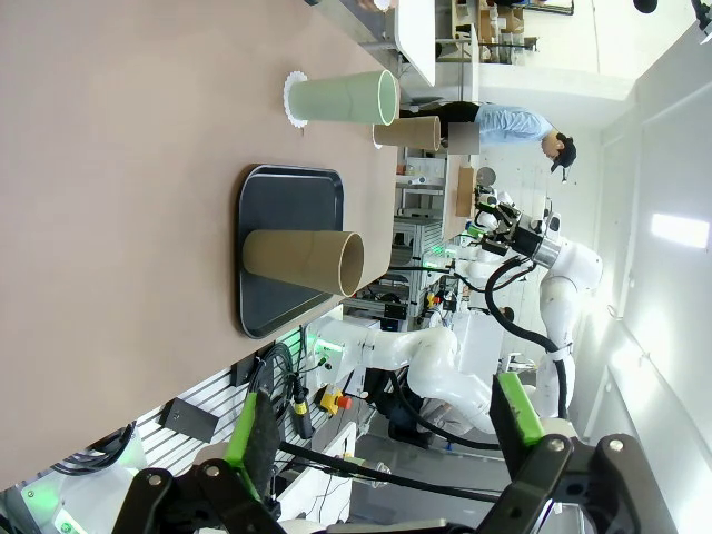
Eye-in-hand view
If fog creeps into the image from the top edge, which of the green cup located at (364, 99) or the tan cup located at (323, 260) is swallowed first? The green cup
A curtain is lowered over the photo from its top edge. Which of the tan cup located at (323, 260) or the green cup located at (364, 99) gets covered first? The green cup
